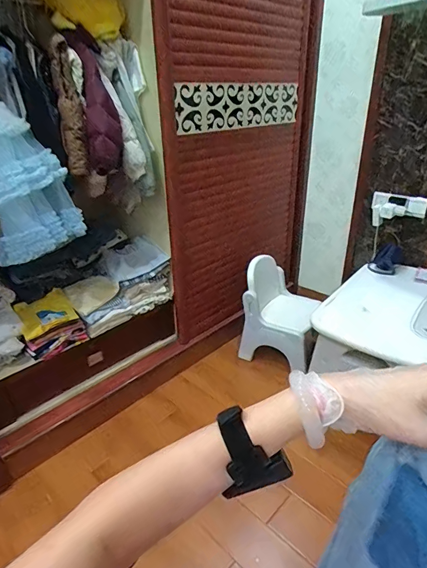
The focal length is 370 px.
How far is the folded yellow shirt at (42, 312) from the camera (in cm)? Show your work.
Edge pixels: (21, 332), (75, 310)
Actual size ≈ 22.7 cm
Size in the image = √((75 - 21)² + (332 - 310)²) = 58 px
Depth = focal length · actual size / size in the image = 370 · 22.7 / 58 = 144.8 cm
